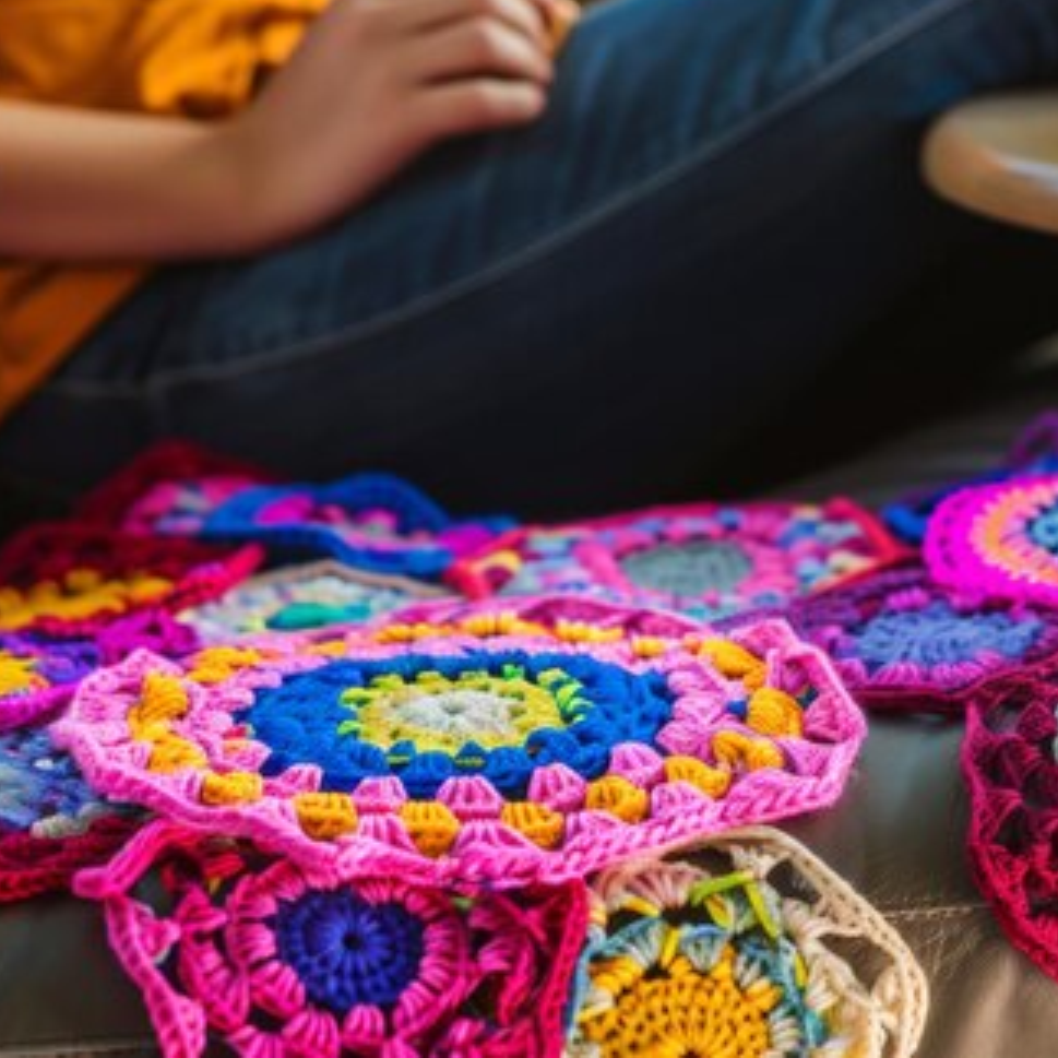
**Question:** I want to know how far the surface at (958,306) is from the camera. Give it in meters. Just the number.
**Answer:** 1.59

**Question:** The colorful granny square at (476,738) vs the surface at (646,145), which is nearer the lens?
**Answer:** colorful granny square at (476,738)

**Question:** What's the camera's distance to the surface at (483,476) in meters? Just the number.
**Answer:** 1.54

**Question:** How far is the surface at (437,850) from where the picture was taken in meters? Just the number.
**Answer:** 1.14

